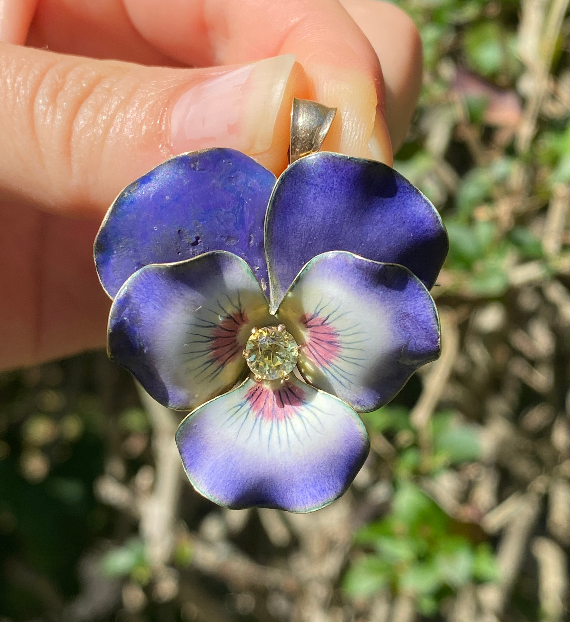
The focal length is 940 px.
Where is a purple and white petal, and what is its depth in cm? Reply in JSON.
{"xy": [273, 446], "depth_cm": 10.3}
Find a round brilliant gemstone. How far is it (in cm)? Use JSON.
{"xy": [271, 353], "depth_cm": 10.5}
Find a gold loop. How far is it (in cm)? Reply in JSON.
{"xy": [308, 127], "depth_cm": 10.6}
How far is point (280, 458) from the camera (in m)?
0.102
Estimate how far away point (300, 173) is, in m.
0.099
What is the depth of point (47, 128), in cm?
11.6
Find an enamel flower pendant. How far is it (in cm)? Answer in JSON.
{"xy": [272, 308], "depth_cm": 10.5}
